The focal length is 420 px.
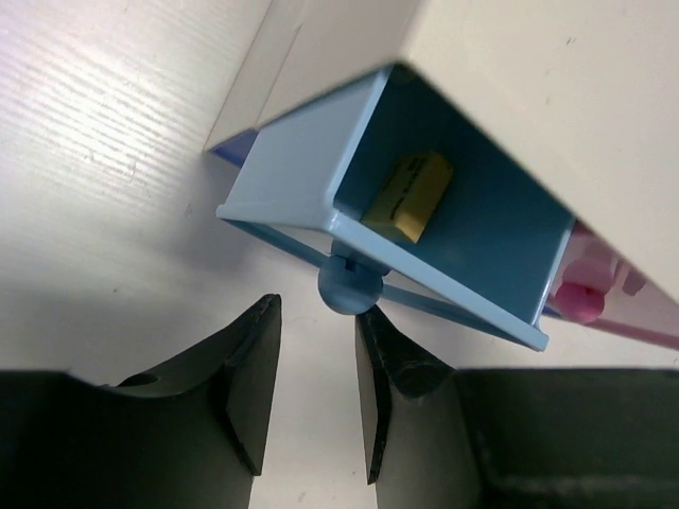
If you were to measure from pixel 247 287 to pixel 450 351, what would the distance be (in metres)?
0.17

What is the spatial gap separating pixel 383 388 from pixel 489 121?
0.06 meters

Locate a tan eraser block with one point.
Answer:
(407,196)

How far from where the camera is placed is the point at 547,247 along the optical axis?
0.12m

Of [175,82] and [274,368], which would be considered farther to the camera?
[175,82]

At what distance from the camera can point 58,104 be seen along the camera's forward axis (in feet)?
0.59

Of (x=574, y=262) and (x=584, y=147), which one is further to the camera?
(x=574, y=262)

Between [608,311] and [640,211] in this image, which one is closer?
[640,211]

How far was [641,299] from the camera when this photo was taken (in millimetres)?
163

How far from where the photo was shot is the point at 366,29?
0.307 ft

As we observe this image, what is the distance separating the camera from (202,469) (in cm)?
7.0

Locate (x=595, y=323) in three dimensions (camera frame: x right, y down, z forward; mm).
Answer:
(151, 37, 235)

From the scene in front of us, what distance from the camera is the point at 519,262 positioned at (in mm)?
120

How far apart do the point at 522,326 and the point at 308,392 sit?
0.18m

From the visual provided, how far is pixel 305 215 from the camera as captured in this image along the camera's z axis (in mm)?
81

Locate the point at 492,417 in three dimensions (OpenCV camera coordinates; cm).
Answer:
(1.4, 1.4, 3.6)

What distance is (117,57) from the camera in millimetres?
190

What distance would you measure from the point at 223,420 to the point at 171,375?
0.01m
